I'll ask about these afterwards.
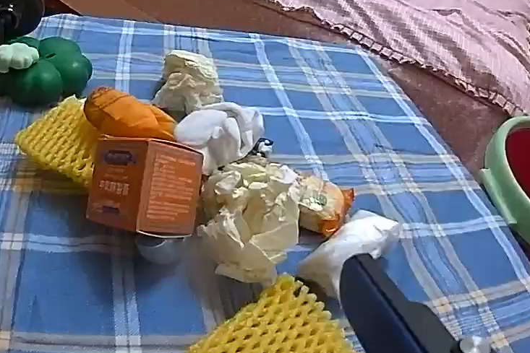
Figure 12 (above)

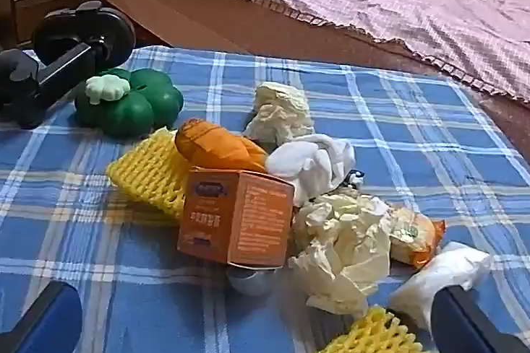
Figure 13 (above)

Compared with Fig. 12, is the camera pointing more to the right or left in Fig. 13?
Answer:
left
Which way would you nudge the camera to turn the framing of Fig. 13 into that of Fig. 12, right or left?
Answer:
right
